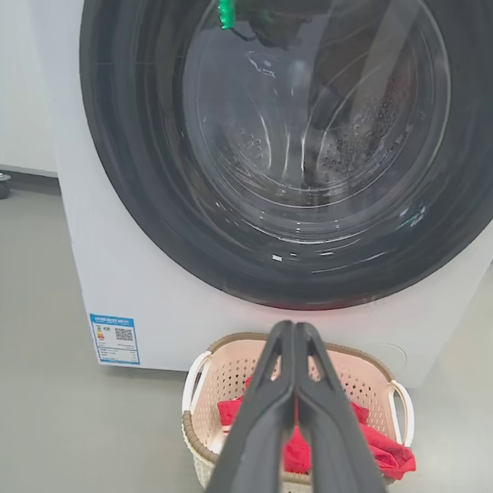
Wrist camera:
* **closest to lens, the blue sticker or the red garment at <392, 456>:** The red garment
* **the blue sticker width estimate:** 2.6in
* **the basket distance from lens:** 20.8in
